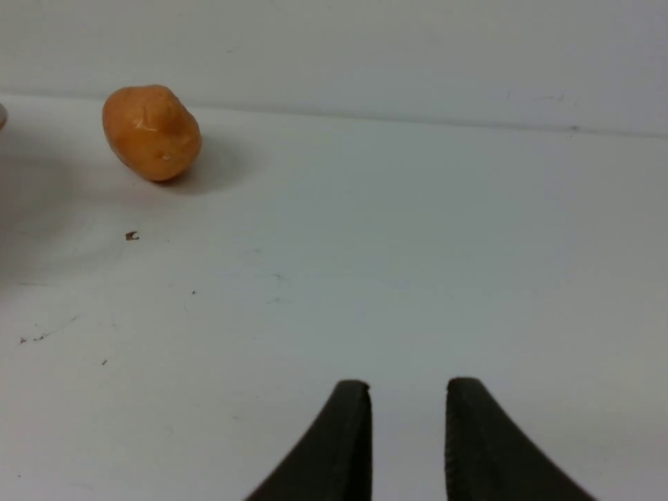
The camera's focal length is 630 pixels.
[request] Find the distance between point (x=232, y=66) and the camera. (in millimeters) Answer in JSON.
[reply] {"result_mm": 570}
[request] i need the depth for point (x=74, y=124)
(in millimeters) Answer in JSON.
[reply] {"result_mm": 557}
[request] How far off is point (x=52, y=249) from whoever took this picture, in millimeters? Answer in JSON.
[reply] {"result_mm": 415}
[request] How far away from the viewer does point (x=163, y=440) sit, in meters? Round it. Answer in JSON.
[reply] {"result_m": 0.30}
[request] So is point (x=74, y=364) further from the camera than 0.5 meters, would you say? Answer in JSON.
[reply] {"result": false}
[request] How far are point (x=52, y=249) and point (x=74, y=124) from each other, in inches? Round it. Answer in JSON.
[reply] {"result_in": 7}
